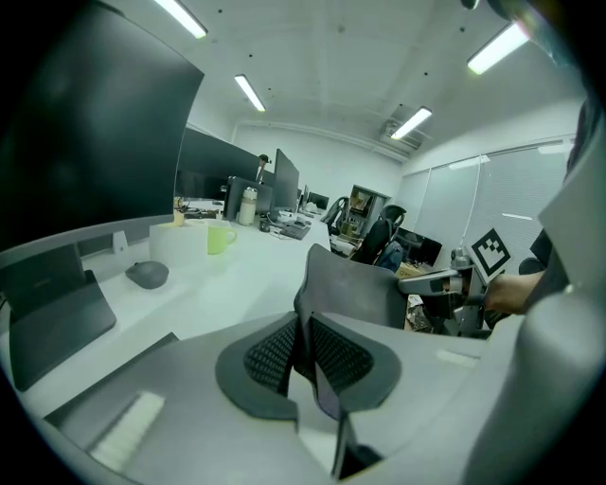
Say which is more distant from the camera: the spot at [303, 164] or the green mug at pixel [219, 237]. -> The spot at [303, 164]
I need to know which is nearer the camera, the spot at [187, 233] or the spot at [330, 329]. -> The spot at [330, 329]
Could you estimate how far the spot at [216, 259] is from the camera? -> Roughly 364 mm
